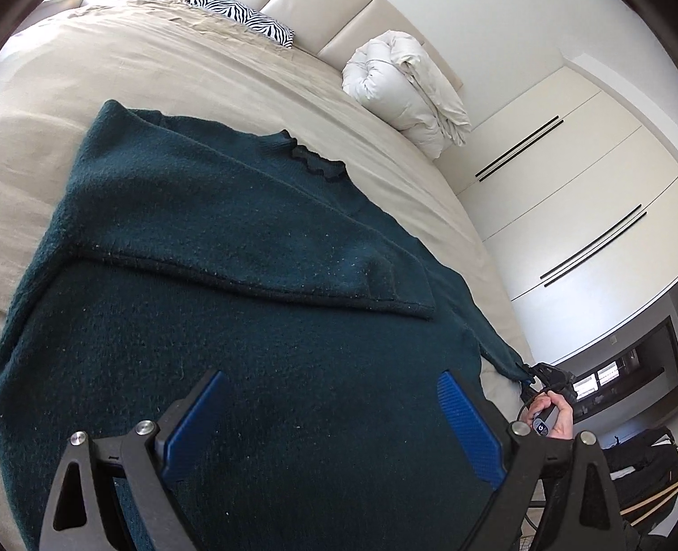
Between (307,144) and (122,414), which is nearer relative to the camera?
(122,414)

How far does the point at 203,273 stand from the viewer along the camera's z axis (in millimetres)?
139

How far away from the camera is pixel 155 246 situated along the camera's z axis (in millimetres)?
124

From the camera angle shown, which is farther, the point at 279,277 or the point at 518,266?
the point at 518,266

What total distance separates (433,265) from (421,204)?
240 mm

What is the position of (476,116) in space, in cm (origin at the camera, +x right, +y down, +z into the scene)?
(118.0, -138.8, 184.3)

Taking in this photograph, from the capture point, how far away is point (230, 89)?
30.1 centimetres

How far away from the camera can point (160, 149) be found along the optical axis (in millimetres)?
154

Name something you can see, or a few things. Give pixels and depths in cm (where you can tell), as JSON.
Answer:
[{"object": "sweater", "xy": [225, 296], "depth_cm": 14.5}, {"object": "rolled white duvet", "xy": [403, 90], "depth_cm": 97.7}, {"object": "bed", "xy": [41, 131]}, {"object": "headboard", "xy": [332, 14]}, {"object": "zebra-print pillow", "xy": [247, 18]}]

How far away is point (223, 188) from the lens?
0.616 ft

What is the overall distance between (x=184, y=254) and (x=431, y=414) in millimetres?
245

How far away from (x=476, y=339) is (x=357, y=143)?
1.513 ft

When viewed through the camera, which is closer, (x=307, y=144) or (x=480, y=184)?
(x=307, y=144)

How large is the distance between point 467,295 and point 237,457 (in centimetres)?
48.3

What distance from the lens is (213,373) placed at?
9.8 cm

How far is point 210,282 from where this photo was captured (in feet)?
0.459

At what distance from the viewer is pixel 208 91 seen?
10.16 inches

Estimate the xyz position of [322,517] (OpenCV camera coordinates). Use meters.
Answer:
(-0.008, 0.132, 0.105)
